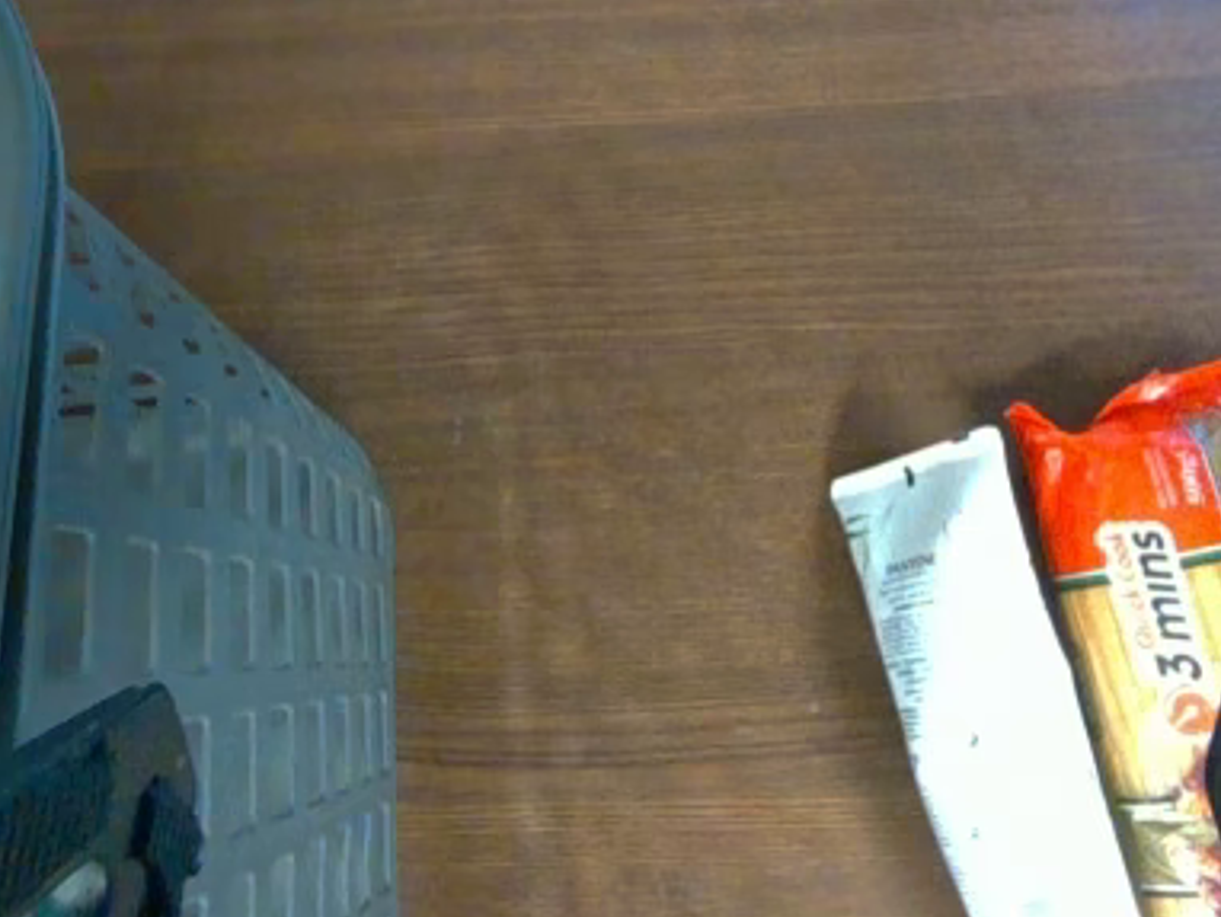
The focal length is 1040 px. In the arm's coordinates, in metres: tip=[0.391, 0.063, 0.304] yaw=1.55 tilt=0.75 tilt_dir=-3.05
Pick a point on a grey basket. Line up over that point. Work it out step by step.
Grey basket: pixel (33, 509)
Where the gripper would land: (790, 692)
Gap right in the image ≈ -0.101 m
Gap up in the image ≈ 0.028 m
Image right, in the arm's axes = (cos(yaw), sin(yaw)) = (cos(1.55), sin(1.55)) = (0.021, 1.000)
Image up, in the arm's axes = (-sin(yaw), cos(yaw)) = (-1.000, 0.021)
Move = gap right × image right + gap up × image up = -0.101 × (0.021, 1.000) + 0.028 × (-1.000, 0.021) = (-0.030, -0.100) m
New position = tip + move = (0.391, 0.063) + (-0.030, -0.100) = (0.361, -0.037) m
Length of the move = √((-0.030)² + (-0.100)²) = 0.104 m
Lined up already (within 0.02 m)? 0.104 ≥ 0.02, so no
